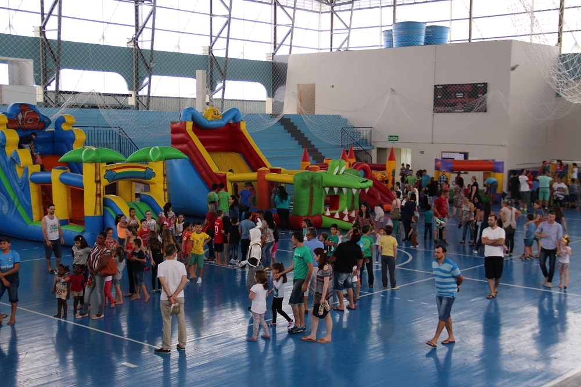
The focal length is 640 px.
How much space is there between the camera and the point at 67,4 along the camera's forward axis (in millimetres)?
23125

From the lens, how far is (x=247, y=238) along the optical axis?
11953 mm

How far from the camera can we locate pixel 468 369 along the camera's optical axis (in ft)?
24.3

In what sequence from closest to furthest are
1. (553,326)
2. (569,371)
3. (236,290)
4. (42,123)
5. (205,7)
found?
1. (569,371)
2. (553,326)
3. (236,290)
4. (42,123)
5. (205,7)

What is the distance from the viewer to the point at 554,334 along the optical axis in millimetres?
8695

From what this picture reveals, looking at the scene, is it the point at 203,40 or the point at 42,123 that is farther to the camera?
the point at 203,40

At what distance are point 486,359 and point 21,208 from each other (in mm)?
11362

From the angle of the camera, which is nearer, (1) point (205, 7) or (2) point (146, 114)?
(2) point (146, 114)

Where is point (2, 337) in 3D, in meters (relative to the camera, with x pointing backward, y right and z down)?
(-8.33, -3.73, 1.86)

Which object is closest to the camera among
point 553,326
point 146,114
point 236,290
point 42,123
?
point 553,326

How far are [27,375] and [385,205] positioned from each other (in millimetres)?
13967

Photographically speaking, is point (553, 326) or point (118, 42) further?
point (118, 42)

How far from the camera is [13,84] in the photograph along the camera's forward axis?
2044 centimetres

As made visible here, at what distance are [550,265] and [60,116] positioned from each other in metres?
12.1

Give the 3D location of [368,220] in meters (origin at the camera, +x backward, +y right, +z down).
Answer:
(-12.62, 1.52, 0.53)

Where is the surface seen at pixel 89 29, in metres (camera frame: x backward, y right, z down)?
(-23.97, -7.48, -6.09)

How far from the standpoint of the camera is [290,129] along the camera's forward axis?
1085 inches

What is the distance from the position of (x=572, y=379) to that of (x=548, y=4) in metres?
20.7

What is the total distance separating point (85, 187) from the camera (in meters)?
13.4

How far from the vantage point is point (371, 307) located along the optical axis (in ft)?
32.3

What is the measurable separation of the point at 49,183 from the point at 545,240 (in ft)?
33.8

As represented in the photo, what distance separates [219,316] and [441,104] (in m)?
18.9

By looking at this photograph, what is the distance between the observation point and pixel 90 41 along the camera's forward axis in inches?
945
